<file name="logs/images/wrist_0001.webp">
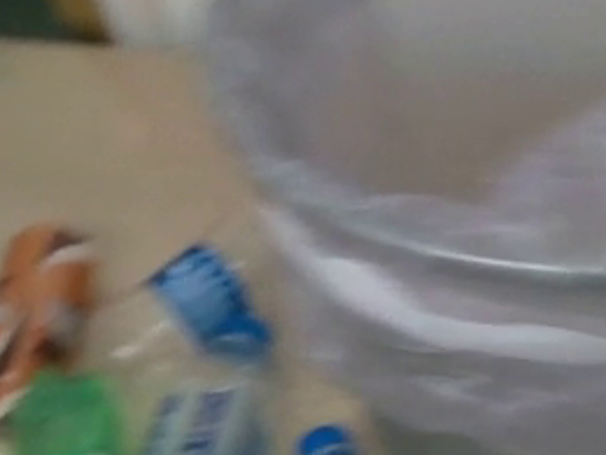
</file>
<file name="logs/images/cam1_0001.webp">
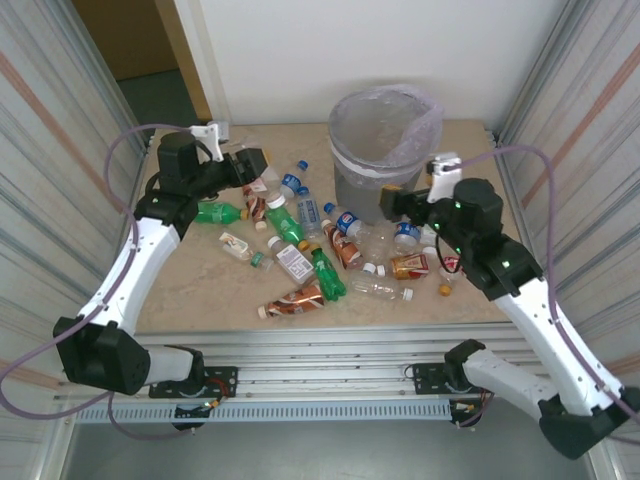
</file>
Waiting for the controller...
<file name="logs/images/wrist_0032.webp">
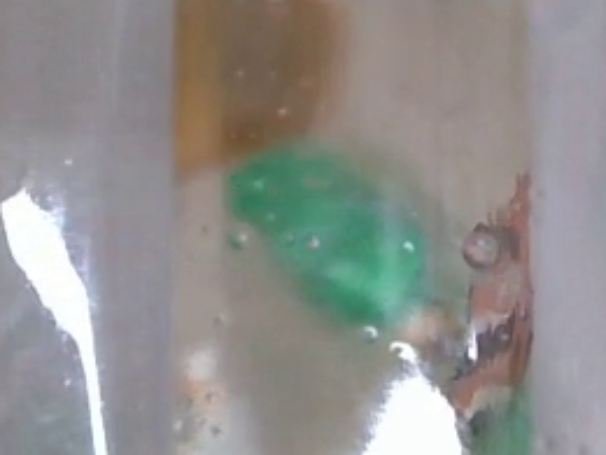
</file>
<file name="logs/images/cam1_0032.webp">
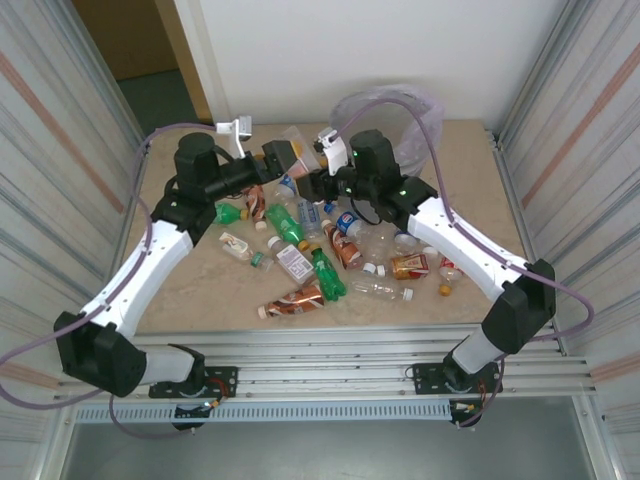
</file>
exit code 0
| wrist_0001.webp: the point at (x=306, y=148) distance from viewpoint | 11.5 in |
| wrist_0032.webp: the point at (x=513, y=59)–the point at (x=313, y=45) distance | 0.5 in |
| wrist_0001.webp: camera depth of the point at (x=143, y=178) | 28.1 in |
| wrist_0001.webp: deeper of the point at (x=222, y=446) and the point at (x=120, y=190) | the point at (x=120, y=190) |
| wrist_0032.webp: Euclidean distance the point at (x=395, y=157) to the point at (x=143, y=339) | 0.8 in |
